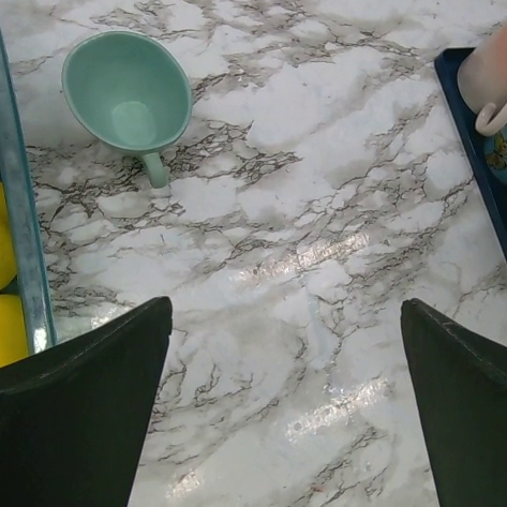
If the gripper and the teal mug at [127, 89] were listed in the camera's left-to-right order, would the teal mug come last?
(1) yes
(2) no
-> 2
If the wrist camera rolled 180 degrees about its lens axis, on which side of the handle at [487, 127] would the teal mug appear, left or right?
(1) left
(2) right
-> 2
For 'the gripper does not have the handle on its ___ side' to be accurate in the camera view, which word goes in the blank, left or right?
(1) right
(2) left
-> 2
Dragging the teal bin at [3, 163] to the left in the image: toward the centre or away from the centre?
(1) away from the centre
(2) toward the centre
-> 1
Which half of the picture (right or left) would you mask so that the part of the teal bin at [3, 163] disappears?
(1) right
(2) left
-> 2
